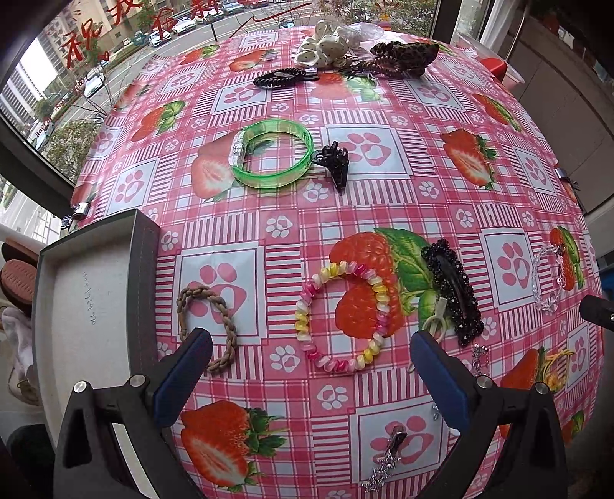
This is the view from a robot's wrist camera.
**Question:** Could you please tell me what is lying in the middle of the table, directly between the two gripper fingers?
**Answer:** A pink, yellow and white beaded bracelet.

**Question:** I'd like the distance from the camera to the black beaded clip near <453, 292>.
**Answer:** 14.7 centimetres.

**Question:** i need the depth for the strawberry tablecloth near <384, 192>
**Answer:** About 18.2 centimetres.

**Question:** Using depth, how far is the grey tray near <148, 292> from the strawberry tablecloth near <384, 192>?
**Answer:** ~20.6 centimetres

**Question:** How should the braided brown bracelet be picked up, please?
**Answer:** Gently pinch one side of its braided band and lift it straight up.

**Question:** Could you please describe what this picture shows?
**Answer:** A gripper is held over a table by a window, with hair accessories, bracelets and an open box on a pink patterned tablecloth.

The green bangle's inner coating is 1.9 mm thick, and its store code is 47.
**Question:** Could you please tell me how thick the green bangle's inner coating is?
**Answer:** The green bangle's inner coating is 1.9 mm thick.

